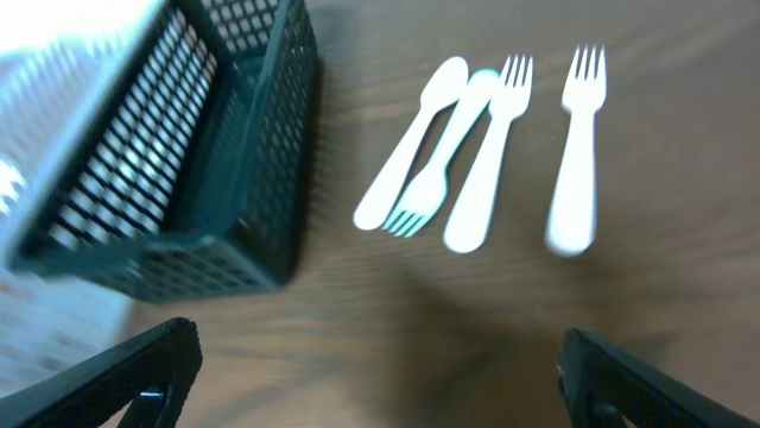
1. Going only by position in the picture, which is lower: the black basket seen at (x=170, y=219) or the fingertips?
the fingertips
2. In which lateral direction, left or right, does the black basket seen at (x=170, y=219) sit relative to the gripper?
left
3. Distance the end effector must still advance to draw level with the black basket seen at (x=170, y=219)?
~18.5 cm
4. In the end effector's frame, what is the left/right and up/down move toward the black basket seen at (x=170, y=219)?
left by 15.5 cm and down by 5.2 cm
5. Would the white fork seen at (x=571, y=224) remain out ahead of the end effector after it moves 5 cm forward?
yes
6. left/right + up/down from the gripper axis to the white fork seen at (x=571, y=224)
right by 10.8 cm and down by 2.3 cm
